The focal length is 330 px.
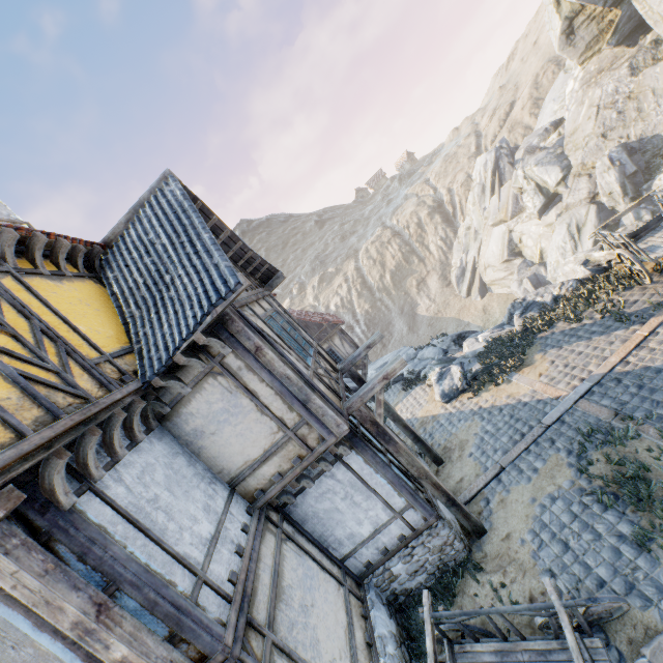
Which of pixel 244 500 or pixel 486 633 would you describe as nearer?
pixel 486 633

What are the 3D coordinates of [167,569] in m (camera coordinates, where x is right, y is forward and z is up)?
(-1.95, 3.93, -2.82)

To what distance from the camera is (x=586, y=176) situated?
2608cm

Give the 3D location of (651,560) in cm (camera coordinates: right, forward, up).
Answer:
(466, 484, -335)

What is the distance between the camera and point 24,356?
12.5ft

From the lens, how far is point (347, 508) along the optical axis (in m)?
6.83

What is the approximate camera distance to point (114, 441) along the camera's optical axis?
4.46m

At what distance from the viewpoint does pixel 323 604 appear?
5.63 m

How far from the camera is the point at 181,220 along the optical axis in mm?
6375

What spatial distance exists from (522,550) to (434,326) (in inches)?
1420

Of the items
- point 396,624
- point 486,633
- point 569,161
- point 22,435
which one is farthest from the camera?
point 569,161

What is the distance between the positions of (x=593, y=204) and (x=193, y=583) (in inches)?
1304

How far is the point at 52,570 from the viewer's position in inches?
127

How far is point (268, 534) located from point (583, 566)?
5231 mm

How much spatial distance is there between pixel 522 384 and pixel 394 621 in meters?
6.71

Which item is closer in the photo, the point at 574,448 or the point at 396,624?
the point at 396,624

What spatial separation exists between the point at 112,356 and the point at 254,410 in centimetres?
236

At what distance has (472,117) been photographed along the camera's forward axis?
222 feet

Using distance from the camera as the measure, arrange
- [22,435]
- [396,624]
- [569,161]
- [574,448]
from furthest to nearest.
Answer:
[569,161], [574,448], [396,624], [22,435]

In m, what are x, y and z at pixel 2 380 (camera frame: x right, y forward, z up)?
(-3.37, 3.40, -0.50)

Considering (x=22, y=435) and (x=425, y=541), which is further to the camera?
(x=425, y=541)

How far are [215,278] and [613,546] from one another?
7646mm

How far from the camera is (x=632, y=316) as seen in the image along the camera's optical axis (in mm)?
8539
